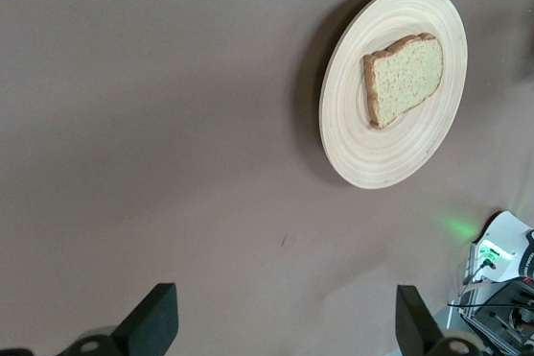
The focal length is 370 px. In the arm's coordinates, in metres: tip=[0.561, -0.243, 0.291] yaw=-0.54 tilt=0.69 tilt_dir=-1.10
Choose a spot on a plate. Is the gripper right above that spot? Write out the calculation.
Plate: at (374, 157)
Going straight down, the gripper lands at: (135, 130)
Offset right in the picture ≈ 0.332 m
Offset up in the picture ≈ -0.112 m
Picture right, in the arm's axes = (cos(yaw), sin(yaw)) = (cos(-0.54), sin(-0.54)) = (0.858, -0.514)
Picture up, in the arm's axes = (-sin(yaw), cos(yaw)) = (0.514, 0.858)
Move = offset right * picture right + offset up * picture up = 0.332 * (0.858, -0.514) + (-0.112) * (0.514, 0.858) = (0.227, -0.267) m
Target = tip + move = (0.561, -0.243) + (0.227, -0.267) = (0.788, -0.510) m
Length of the move = sqrt(0.227^2 + (-0.267)^2) = 0.350 m
Lined up (within 0.02 m)? 0.350 >= 0.02, so no
